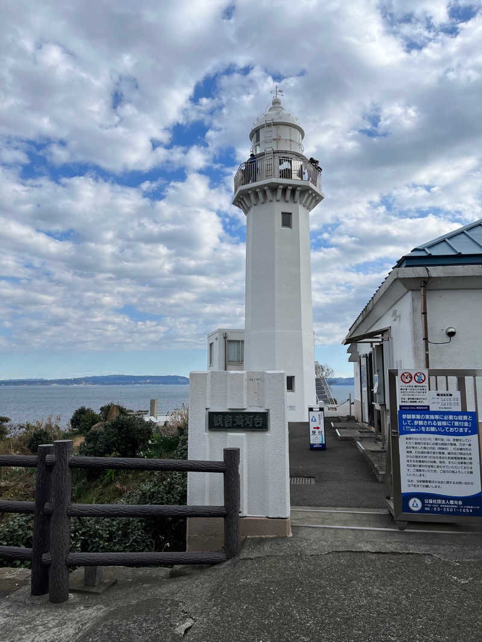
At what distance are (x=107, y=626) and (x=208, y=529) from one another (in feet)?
6.03

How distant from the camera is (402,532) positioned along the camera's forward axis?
16.3 ft

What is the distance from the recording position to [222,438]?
488 cm

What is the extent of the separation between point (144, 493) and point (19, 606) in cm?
429

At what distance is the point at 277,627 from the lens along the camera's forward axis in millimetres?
3012

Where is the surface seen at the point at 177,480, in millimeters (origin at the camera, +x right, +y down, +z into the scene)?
(-1115, 2807, 7836)

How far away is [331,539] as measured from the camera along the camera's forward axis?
15.4 feet

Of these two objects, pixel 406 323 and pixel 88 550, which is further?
pixel 406 323

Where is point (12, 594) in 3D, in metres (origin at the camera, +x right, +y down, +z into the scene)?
(-1.92, 2.30, 3.74)

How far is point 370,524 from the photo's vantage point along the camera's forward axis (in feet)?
17.5

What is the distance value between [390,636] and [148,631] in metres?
1.60

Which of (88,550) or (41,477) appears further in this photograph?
(88,550)

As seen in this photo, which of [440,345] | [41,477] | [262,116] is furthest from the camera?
[262,116]

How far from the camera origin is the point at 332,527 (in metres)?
5.12

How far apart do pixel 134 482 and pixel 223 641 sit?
27.9 ft

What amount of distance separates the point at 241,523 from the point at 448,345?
608 cm

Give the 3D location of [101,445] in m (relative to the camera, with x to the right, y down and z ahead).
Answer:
(-4.03, 3.60, 12.91)

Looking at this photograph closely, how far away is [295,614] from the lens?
10.4 ft

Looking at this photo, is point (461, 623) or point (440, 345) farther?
point (440, 345)

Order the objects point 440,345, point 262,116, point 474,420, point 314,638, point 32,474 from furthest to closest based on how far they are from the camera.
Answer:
point 262,116 > point 32,474 > point 440,345 > point 474,420 > point 314,638

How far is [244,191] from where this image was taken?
75.5 ft

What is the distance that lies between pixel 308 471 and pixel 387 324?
4751mm

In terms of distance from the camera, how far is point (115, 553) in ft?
12.7
